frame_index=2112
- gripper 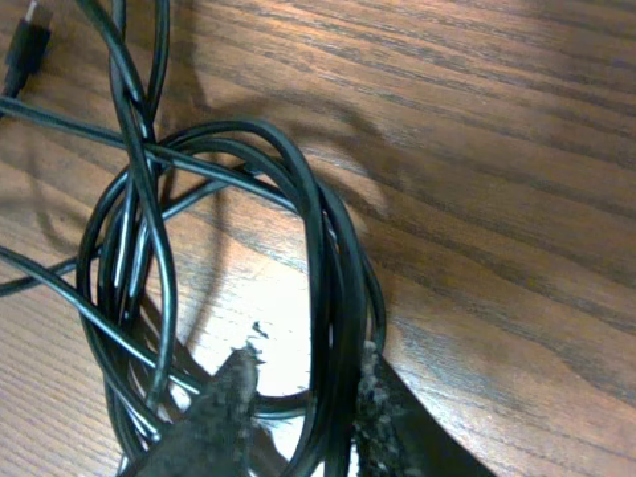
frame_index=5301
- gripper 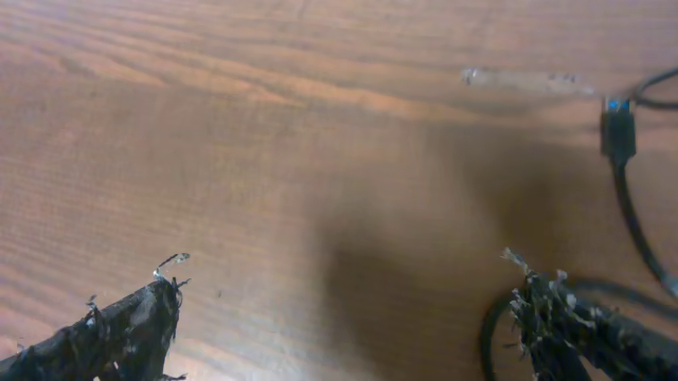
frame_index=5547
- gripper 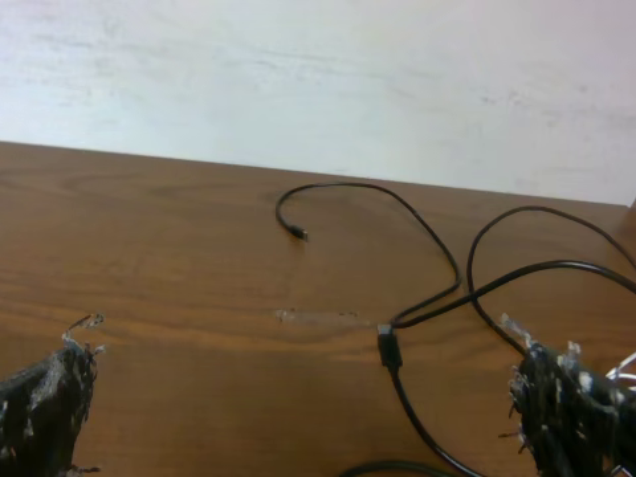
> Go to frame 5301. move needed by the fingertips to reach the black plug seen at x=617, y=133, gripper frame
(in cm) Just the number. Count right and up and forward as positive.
[16.4, 1.8, 12.4]
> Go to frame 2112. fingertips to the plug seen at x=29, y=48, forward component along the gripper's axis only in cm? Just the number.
10.1
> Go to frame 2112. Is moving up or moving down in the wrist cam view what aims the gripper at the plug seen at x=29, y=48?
up
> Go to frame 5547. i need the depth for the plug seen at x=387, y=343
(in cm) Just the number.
34.0
